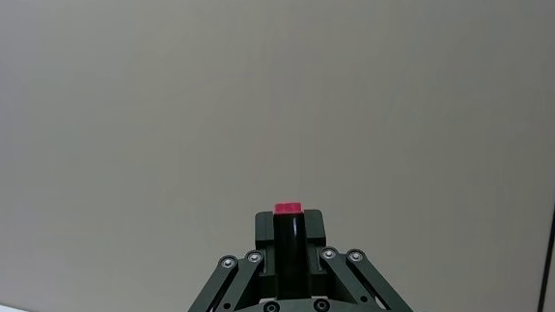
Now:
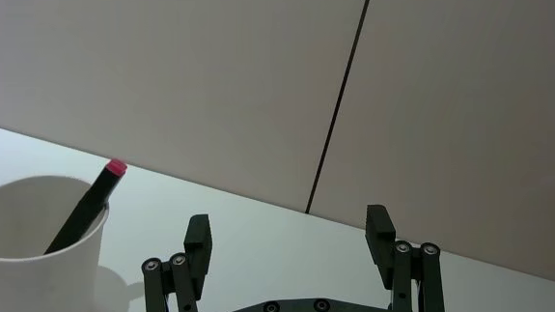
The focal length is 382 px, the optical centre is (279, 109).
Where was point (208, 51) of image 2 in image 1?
[347, 233]
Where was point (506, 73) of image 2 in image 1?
out of view
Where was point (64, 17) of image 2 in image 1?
[170, 208]
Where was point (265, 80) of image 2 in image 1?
[427, 263]
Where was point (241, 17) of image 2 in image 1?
[387, 191]
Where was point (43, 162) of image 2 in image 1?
out of view
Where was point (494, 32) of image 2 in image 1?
out of view
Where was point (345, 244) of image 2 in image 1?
out of view
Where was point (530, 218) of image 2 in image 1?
out of view
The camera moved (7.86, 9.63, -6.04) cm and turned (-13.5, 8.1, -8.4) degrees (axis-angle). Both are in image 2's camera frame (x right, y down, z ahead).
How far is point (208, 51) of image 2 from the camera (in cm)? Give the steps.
In image 1: (347, 233)
Lens distortion: small
Without the rotation = (347, 233) rotated by (13.5, -8.1, 8.4) degrees = (279, 142)
Parallax in y = 142 - 51 = 91 px
Pixels from centre = 142 - 109 = 33 px
Depth = (focal length · move down - pixels from centre · move ahead) / parallax = (382 · 9.63 - 33 · (-6.04)) / 91 = (3678.66 - (-199.32)) / 91 = 3877.98 / 91 = 42.6 cm
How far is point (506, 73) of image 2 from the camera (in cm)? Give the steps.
In image 1: out of view, so can't triangulate
Estimated depth ≈ 35.7 cm
